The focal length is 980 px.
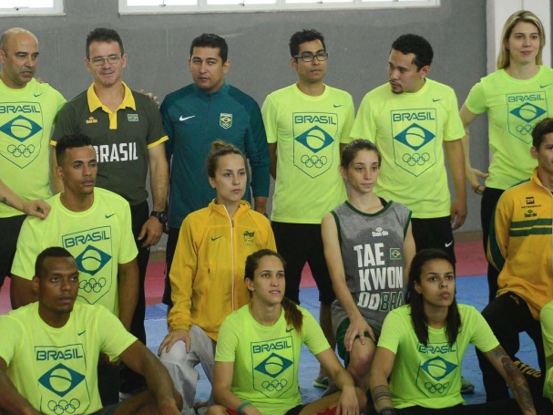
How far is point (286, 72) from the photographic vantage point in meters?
10.7

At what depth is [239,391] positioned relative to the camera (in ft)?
15.1

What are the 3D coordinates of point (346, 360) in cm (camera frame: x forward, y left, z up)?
(495, -35, -76)

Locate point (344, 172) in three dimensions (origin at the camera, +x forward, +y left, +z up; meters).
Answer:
(5.05, -0.35, 0.18)

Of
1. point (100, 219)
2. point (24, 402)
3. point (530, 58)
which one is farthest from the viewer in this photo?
point (530, 58)

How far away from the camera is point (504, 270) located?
5.19 meters

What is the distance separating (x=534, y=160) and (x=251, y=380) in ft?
6.88

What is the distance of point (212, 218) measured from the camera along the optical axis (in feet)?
16.2

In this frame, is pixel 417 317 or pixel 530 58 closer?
pixel 417 317

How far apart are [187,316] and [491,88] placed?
7.14 feet

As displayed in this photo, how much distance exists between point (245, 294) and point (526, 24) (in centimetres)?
215

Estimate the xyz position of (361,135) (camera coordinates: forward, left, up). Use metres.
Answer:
(5.38, -0.46, 0.39)

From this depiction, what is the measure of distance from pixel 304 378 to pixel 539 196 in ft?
5.85

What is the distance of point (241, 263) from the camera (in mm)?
4895

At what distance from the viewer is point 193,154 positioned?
5454mm

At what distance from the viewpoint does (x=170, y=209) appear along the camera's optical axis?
18.2 ft

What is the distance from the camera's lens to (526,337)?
267 inches

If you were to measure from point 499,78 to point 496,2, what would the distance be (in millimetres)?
5556

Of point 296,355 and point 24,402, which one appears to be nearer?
point 24,402

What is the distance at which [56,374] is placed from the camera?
4159 millimetres

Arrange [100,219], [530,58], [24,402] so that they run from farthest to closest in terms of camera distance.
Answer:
[530,58] → [100,219] → [24,402]

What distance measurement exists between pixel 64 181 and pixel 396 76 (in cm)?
193

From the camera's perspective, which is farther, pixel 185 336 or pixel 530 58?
pixel 530 58
